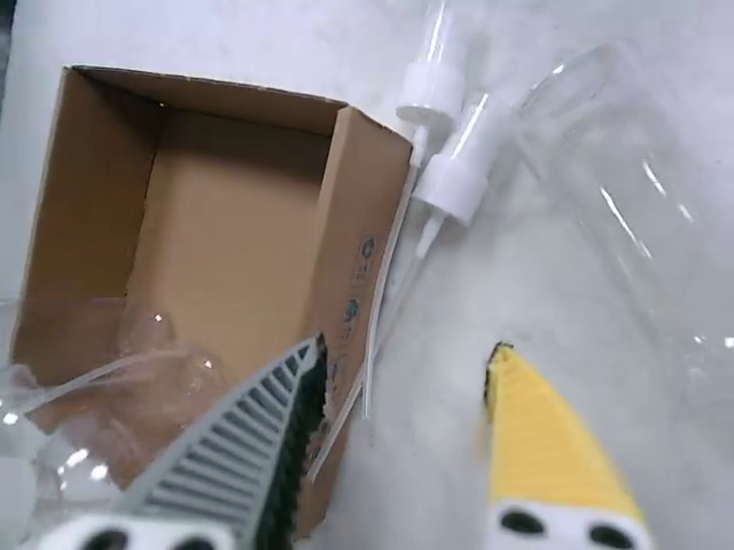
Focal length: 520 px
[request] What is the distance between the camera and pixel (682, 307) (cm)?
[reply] Approximately 15.5 cm.
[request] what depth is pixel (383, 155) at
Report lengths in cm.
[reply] Approximately 18.5 cm.
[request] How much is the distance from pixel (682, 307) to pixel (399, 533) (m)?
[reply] Approximately 0.125 m.
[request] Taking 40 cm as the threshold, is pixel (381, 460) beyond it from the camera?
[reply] No.
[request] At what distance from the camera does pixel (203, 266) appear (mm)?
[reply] Approximately 262 mm.
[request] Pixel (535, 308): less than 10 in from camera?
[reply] Yes.
